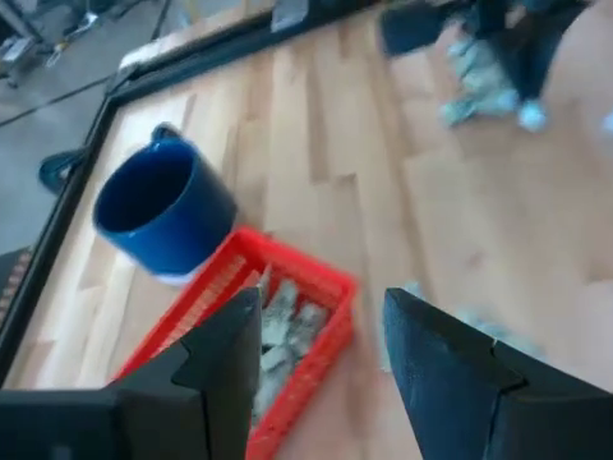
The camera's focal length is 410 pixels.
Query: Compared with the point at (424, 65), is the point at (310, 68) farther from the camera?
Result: yes
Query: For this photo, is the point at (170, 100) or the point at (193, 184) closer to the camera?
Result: the point at (193, 184)
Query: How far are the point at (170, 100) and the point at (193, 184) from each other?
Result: around 322 millimetres
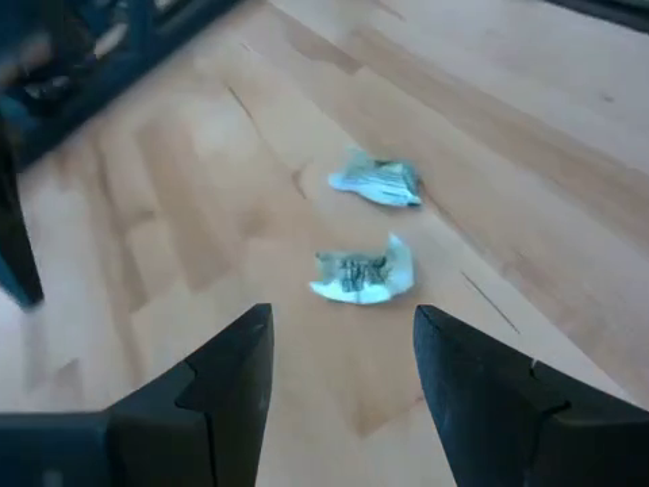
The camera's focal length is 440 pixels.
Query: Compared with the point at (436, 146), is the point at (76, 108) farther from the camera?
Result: yes
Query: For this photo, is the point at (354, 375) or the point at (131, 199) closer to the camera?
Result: the point at (354, 375)
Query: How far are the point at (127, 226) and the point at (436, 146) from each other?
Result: around 225 millimetres
